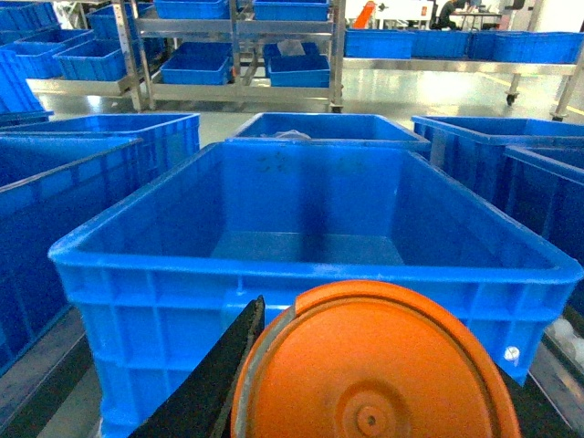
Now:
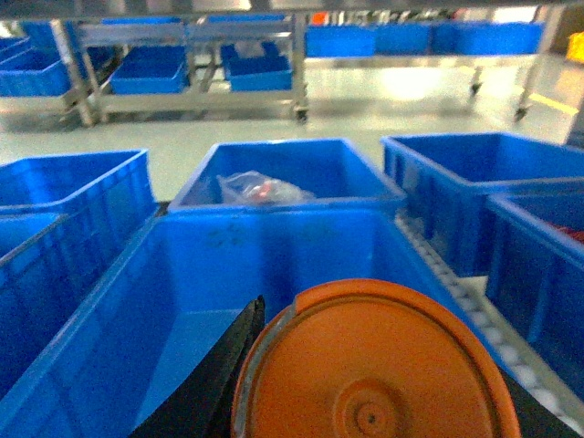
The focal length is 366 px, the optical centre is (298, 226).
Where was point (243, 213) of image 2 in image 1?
[288, 144]
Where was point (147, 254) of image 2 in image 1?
[209, 163]
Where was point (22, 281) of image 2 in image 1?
[111, 176]
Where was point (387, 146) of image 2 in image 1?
[416, 121]
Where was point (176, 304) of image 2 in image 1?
[224, 221]
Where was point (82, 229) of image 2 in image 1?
[148, 159]
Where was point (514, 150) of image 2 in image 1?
[540, 132]
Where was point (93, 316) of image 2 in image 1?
[176, 179]
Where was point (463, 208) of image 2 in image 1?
[482, 161]
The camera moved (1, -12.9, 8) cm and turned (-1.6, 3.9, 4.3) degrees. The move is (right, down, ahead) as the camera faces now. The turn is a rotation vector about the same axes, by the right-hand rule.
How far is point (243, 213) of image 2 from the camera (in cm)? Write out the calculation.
Same point in image 1: (288, 144)
Lens distortion: small
With the camera's turn undone = (288, 144) rotated by (1.6, -3.9, -4.3) degrees = (256, 135)
Parallax in y = 135 - 213 = -78 px
Pixels from centre = 135 - 226 = -91 px
Depth = (focal length × move down - pixels from centre × move ahead) / parallax = (366 × (-12.9) - (-91) × 8) / (-78) = (-4721.4 - (-728)) / (-78) = -3993.4 / (-78) = 51.2 cm
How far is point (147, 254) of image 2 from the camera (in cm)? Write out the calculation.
Same point in image 1: (209, 163)
Lens distortion: small
With the camera's turn undone = (209, 163) rotated by (1.6, -3.9, -4.3) degrees = (177, 159)
Parallax in y = 159 - 254 = -95 px
Pixels from centre = 159 - 226 = -67 px
Depth = (focal length × move down - pixels from centre × move ahead) / parallax = (366 × (-12.9) - (-67) × 8) / (-95) = (-4721.4 - (-536)) / (-95) = -4185.4 / (-95) = 44.1 cm
